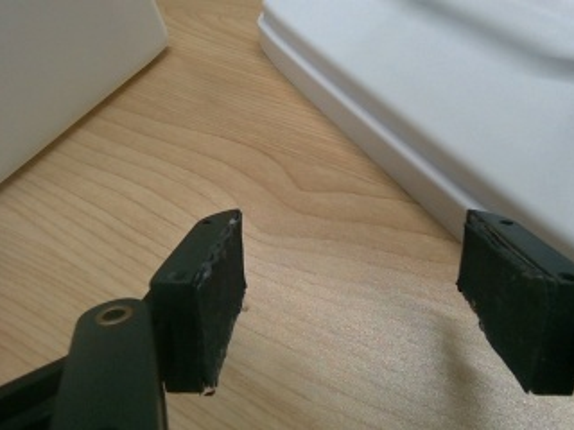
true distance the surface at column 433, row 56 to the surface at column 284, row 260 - 10.4 cm
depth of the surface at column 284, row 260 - 14.6 cm
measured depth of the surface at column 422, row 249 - 13.6 cm
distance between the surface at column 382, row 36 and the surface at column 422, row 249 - 10.0 cm
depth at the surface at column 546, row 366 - 6.5 cm
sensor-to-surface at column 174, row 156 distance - 19.3 cm
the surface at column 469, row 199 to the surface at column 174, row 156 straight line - 13.5 cm
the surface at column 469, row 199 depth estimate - 12.4 cm
